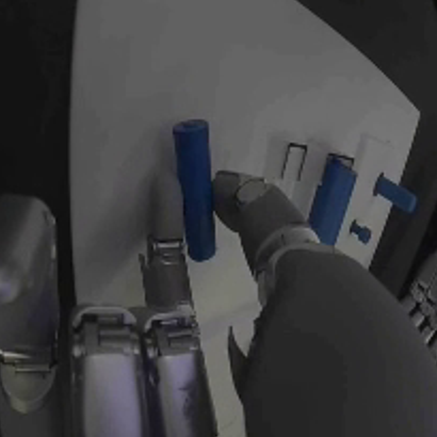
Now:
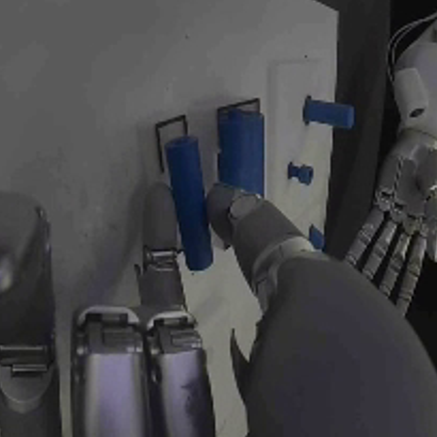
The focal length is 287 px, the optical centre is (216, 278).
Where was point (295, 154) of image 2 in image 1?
[360, 215]
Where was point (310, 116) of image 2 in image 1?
[379, 189]
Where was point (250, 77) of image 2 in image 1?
[350, 140]
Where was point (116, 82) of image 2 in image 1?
[265, 96]
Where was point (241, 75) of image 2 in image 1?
[342, 134]
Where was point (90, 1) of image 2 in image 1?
[267, 25]
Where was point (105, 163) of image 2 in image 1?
[240, 152]
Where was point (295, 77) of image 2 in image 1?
[376, 154]
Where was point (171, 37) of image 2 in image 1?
[307, 82]
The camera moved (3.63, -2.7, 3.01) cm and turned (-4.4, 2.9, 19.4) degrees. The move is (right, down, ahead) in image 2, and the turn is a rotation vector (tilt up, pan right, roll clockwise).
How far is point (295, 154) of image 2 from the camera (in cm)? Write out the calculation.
In image 1: (360, 215)
Lens distortion: too large to triangulate
Estimated depth ~ 26.3 cm
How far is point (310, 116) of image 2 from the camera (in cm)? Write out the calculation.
In image 1: (379, 189)
Lens distortion: too large to triangulate
Estimated depth ~ 24.1 cm
